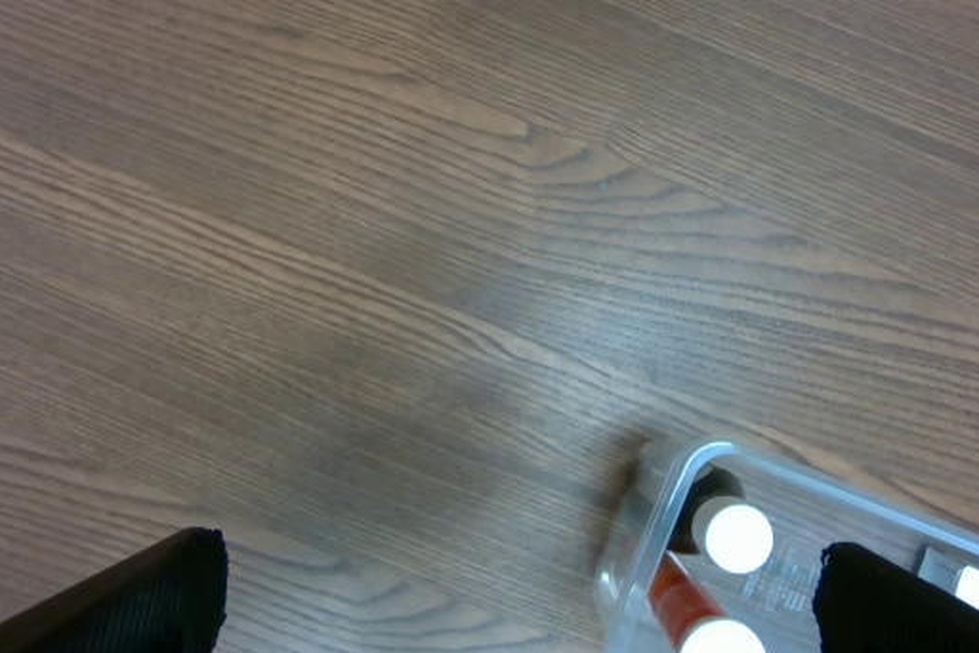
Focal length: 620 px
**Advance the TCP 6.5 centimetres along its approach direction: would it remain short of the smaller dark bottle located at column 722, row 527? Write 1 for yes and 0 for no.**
1

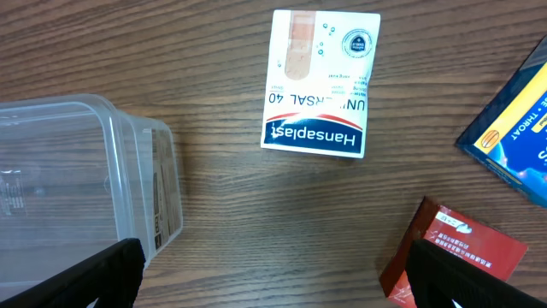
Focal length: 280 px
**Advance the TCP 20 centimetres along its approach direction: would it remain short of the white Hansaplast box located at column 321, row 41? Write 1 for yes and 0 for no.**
0

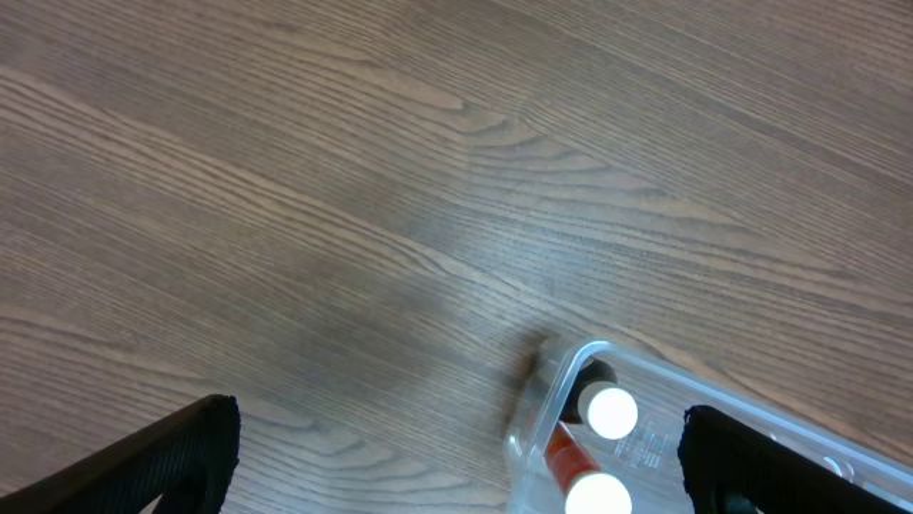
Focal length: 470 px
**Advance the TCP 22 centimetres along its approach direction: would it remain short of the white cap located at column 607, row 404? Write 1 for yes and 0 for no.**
0

